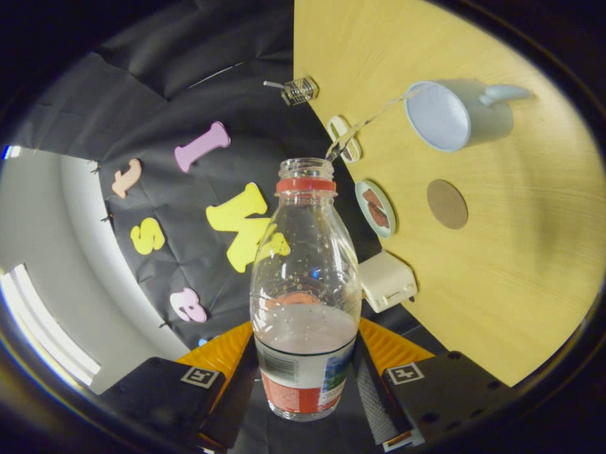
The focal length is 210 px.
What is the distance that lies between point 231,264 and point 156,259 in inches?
19.71

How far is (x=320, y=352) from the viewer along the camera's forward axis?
85mm

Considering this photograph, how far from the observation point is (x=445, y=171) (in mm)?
268

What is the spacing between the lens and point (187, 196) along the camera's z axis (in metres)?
0.892

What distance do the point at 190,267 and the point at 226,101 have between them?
0.967 metres

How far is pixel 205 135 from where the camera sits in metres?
0.824

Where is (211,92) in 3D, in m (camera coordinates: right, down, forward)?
(-0.449, -0.781, 0.771)

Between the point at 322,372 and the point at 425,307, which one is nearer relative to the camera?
the point at 322,372

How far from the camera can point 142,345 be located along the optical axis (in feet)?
4.078

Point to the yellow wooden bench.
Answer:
(516, 254)

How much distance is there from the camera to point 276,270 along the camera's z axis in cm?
9.4

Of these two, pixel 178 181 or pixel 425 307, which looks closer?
pixel 425 307

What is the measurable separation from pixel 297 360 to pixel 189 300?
1.190m

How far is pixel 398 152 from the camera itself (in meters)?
0.385

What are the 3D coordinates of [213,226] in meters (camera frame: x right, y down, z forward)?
(-0.404, -0.007, 0.904)

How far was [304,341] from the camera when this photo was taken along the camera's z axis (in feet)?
0.281

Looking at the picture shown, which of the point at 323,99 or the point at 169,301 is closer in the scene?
the point at 323,99

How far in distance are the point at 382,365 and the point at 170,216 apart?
3.658 feet
